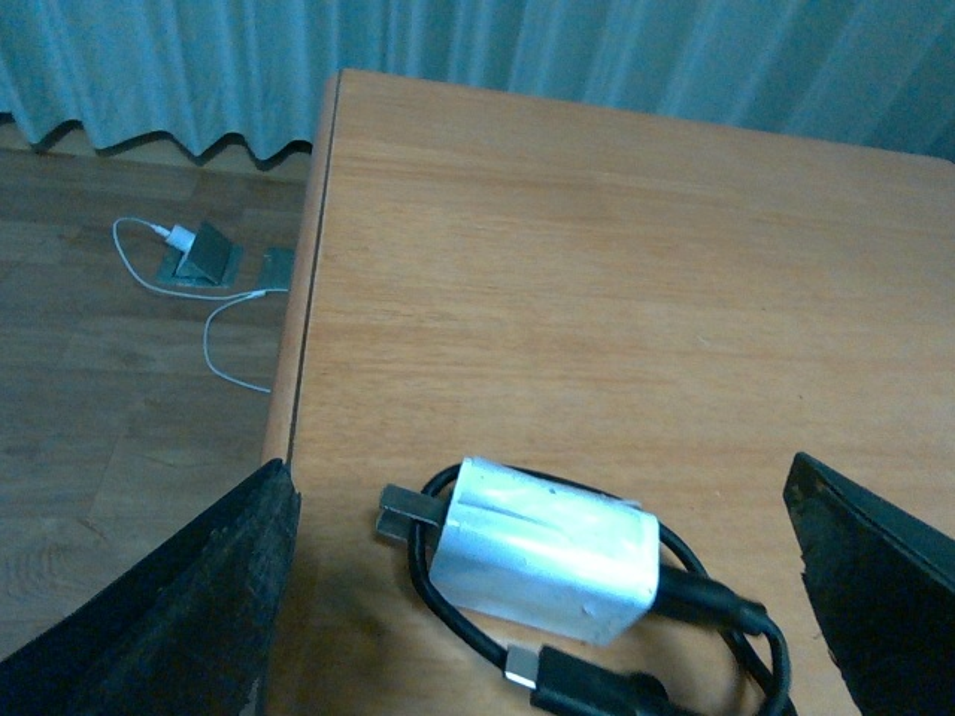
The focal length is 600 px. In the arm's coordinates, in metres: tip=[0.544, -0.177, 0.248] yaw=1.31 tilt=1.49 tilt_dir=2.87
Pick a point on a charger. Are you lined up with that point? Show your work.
Charger: pixel (542, 551)
Spot straight below the gripper: (473, 651)
Gap right in the image ≈ 0.011 m
Gap up in the image ≈ 0.012 m
Image right, in the arm's axes = (cos(yaw), sin(yaw)) = (cos(1.31), sin(1.31)) = (0.258, 0.966)
Image up, in the arm's axes = (-sin(yaw), cos(yaw)) = (-0.966, 0.258)
Move = gap right * image right + gap up * image up = 0.011 * (0.258, 0.966) + 0.012 * (-0.966, 0.258) = (-0.009, 0.014) m
Goal = tip + move = (0.544, -0.177) + (-0.009, 0.014) = (0.535, -0.163) m
Distance to move = sqrt((-0.009)^2 + 0.014^2) = 0.017 m
Lined up (within 0.02 m)? 0.017 < 0.02, so yes
